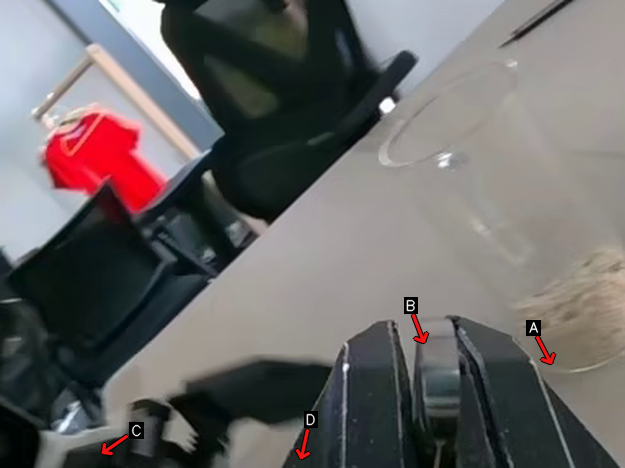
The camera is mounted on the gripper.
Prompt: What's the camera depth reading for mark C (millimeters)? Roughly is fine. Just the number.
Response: 194

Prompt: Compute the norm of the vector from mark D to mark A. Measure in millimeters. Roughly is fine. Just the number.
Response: 230

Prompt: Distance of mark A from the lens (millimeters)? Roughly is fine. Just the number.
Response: 270

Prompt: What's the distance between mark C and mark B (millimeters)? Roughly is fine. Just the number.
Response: 148

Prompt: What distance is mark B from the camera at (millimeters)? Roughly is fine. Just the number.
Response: 79

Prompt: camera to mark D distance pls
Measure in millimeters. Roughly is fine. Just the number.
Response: 68

